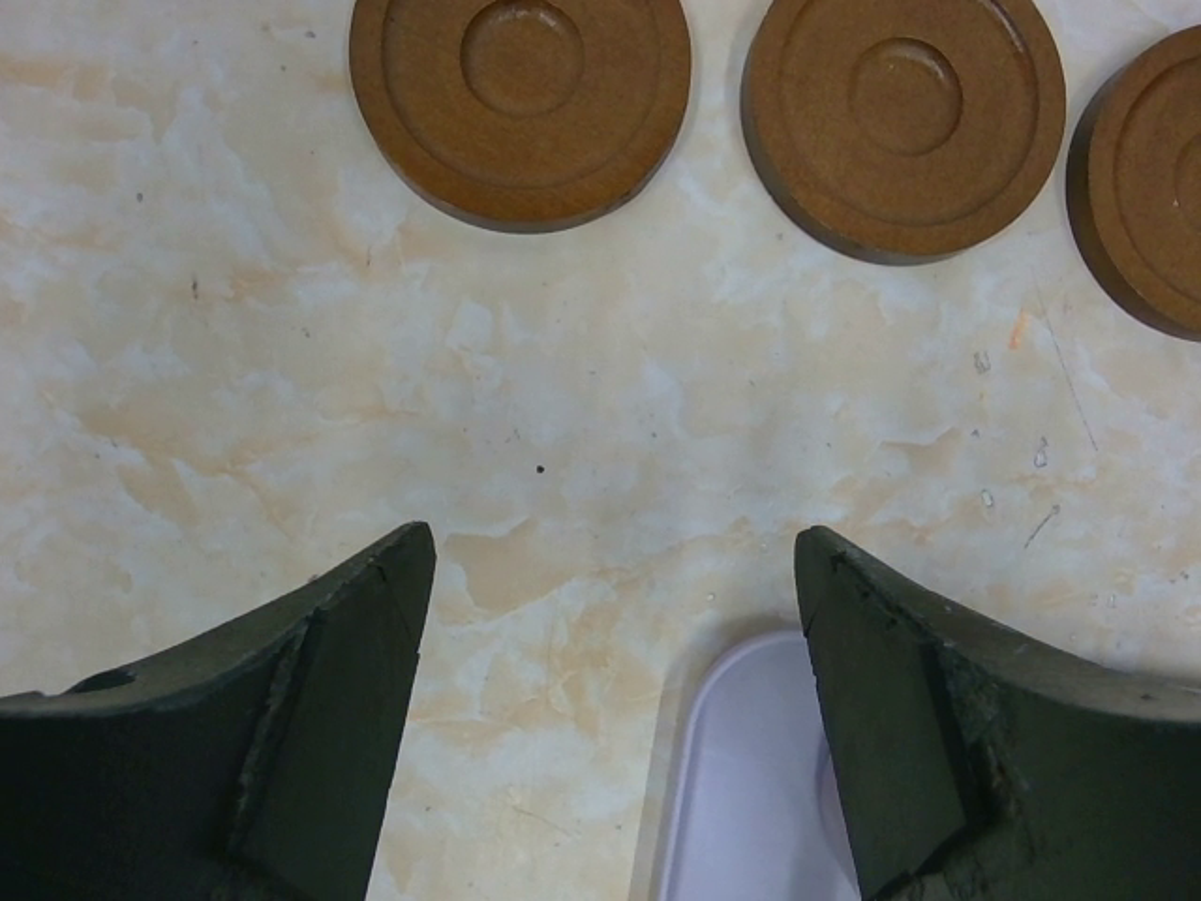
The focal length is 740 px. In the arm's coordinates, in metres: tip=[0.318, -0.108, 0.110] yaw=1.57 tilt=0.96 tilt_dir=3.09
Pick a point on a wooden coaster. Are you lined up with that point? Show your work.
Wooden coaster: at (528, 113)
Spot straight below the gripper: (597, 533)
Error right in the image ~ -0.023 m
Error up in the image ~ 0.136 m
Image right, in the arm's axes = (cos(yaw), sin(yaw)) = (cos(1.57), sin(1.57)) = (0.001, 1.000)
Image up, in the arm's axes = (-sin(yaw), cos(yaw)) = (-1.000, 0.001)
Move = error right * image right + error up * image up = -0.023 * (0.001, 1.000) + 0.136 * (-1.000, 0.001) = (-0.136, -0.023) m
Goal = tip + move = (0.318, -0.108) + (-0.136, -0.023) = (0.182, -0.131) m
Distance to move = sqrt((-0.136)**2 + (-0.023)**2) = 0.138 m
Lined up (within 0.02 m)? 0.138 >= 0.02, so no
